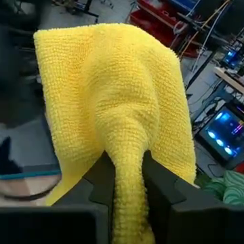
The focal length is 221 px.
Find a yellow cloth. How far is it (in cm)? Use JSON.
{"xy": [126, 177], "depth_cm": 8.1}
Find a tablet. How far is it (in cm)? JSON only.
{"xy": [25, 152], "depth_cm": 39.3}
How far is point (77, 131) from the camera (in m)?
0.104
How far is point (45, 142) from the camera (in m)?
0.433
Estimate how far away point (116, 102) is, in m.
0.099
